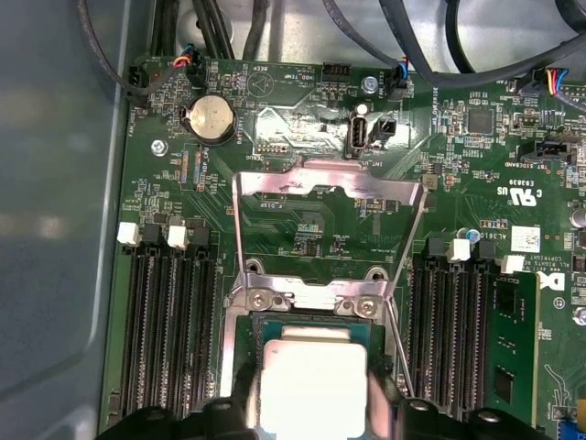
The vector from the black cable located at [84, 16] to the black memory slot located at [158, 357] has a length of 5.4 inches.
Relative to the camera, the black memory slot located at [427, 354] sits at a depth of 6.2 inches.
